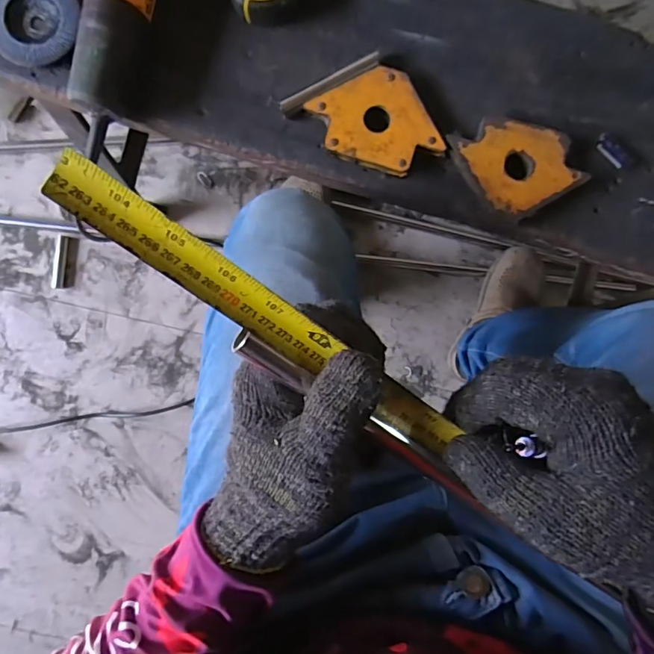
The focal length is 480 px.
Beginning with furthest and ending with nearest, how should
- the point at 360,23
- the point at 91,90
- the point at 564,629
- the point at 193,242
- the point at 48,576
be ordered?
the point at 48,576, the point at 360,23, the point at 91,90, the point at 564,629, the point at 193,242

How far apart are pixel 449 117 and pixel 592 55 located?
0.552 feet

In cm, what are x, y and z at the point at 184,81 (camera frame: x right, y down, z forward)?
(-14.9, -25.7, 50.2)

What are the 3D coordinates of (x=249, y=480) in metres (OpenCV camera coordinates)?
(-0.039, 0.077, 0.241)

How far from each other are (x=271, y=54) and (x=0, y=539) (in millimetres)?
932

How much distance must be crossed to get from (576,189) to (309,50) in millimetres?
318

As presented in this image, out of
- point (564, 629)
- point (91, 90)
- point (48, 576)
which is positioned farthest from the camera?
point (48, 576)

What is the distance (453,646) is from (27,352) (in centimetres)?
87.0

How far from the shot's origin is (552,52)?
51.4 centimetres

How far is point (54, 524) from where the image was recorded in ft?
2.862

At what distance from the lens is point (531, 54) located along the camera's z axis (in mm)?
511

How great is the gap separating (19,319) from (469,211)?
816mm

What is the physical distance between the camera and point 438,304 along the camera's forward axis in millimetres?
901

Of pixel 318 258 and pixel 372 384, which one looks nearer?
pixel 372 384

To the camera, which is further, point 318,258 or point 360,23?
point 360,23

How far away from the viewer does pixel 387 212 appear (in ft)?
2.961

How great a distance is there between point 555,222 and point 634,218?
0.087 m

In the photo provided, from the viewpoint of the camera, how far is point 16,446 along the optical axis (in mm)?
870

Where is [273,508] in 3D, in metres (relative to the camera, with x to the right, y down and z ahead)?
(-0.027, 0.091, 0.240)

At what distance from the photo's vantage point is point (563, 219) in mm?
508

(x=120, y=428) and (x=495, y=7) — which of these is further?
(x=120, y=428)

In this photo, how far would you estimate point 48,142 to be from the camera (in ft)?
2.884

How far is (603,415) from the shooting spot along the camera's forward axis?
0.205 m
